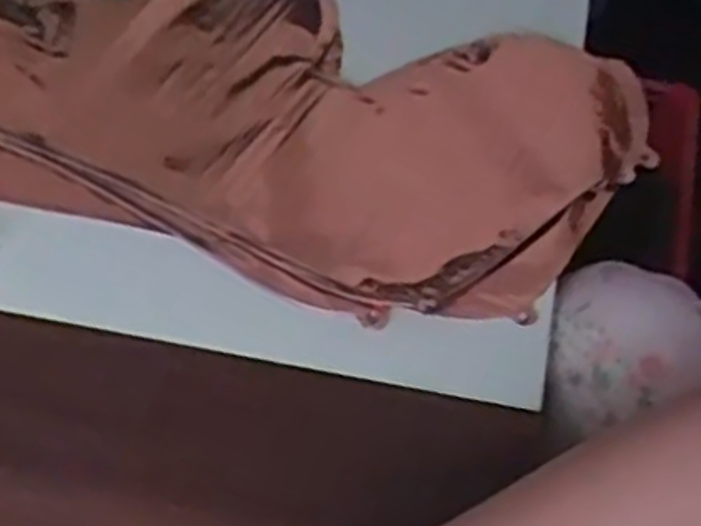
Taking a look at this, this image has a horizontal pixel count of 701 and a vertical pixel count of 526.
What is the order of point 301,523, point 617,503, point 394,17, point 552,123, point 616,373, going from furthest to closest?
point 394,17
point 552,123
point 616,373
point 301,523
point 617,503

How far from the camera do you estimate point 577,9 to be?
689mm

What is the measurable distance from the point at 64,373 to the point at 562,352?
0.743ft

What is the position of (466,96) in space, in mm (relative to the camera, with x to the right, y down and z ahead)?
(65, -91, 547)

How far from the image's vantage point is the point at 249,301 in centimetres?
46.2

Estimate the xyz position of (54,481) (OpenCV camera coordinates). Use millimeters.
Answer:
(-120, 89, 399)

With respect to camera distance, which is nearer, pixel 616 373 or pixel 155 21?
pixel 616 373

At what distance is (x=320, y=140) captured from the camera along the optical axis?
1.705 feet

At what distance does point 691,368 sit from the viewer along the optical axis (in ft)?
1.430

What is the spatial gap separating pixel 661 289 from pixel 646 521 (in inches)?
6.17

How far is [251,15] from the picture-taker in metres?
0.581

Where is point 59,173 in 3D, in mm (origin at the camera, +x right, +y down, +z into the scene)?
(-143, -43, 498)

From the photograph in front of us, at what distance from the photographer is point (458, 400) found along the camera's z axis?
0.429 m

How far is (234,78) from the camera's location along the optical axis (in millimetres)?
566

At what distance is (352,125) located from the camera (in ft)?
1.723

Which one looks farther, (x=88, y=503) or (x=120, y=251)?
(x=120, y=251)

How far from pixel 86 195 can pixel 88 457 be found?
14.6 cm

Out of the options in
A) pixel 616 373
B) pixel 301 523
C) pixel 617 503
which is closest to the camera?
pixel 617 503

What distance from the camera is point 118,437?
40.9 centimetres

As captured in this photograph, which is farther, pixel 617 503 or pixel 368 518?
pixel 368 518

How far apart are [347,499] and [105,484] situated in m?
0.098

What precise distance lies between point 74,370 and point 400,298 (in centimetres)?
14.8

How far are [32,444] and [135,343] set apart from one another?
6.2 centimetres
